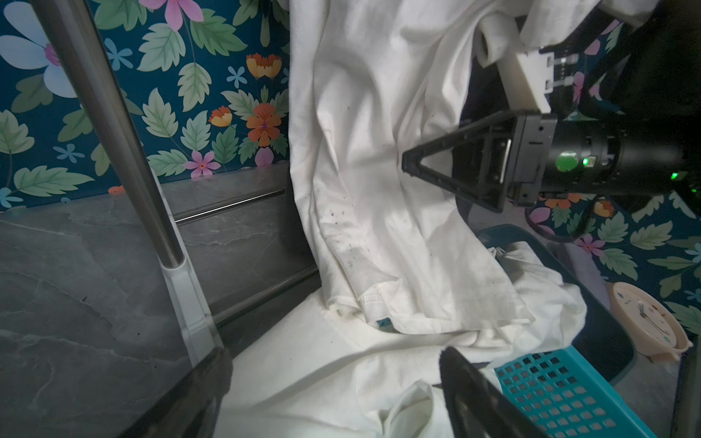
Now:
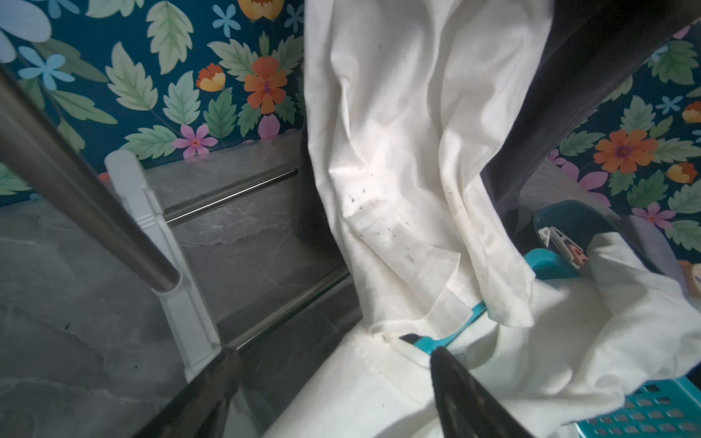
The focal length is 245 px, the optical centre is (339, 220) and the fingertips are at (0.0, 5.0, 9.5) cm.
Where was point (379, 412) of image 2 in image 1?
[328, 346]
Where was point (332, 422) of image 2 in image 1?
[293, 348]
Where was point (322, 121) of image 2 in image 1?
[302, 153]
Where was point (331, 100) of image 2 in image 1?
[309, 140]
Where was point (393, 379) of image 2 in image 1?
[341, 326]
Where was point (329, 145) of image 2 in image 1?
[310, 172]
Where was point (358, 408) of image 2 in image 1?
[313, 341]
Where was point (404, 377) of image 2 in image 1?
[350, 326]
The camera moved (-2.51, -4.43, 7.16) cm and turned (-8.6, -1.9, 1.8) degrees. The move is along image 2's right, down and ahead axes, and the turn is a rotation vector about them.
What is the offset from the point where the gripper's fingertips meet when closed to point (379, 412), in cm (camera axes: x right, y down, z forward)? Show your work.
In image 1: (328, 346)
Lens distortion: small
Corrected for the turn = (328, 346) rotated by (8.6, 1.9, -1.8) degrees = (340, 303)
Shift in y = 303 − 412 = -109 px
Pixels from centre = 303 − 220 = 83 px
Depth = (focal length × move down − pixels from centre × move ahead) ÷ shift = (245 × (-4.43) − 83 × 7.16) ÷ (-109) = (-1085.35 − 594.28) ÷ (-109) = -1679.63 ÷ (-109) = 15.4 cm
Right of the camera ≈ 2.6 cm
Down from the camera ≈ 11.4 cm
Offset = (right, down, depth) − fingertips = (2.6, 11.4, 15.4) − (0.0, 5.0, 9.5) = (2.6, 6.4, 5.9) cm
Would closing now pinch that exact spot? no
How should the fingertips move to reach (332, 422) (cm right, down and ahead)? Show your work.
In image 1: (293, 348)
Lens distortion: small
Corrected for the turn = (293, 348) rotated by (8.6, 1.9, -1.8) degrees = (307, 305)
Shift in y = 305 − 422 = -117 px
Pixels from centre = 305 − 220 = 85 px
Depth = (focal length × move down − pixels from centre × move ahead) ÷ shift = (245 × (-4.43) − 85 × 7.16) ÷ (-117) = (-1085.35 − 608.6) ÷ (-117) = -1693.95 ÷ (-117) = 14.5 cm
Right of the camera ≈ -0.4 cm
Down from the camera ≈ 11.3 cm
Offset = (right, down, depth) − fingertips = (-0.4, 11.3, 14.5) − (0.0, 5.0, 9.5) = (-0.4, 6.3, 5.0) cm
Would closing now pinch that exact spot? no
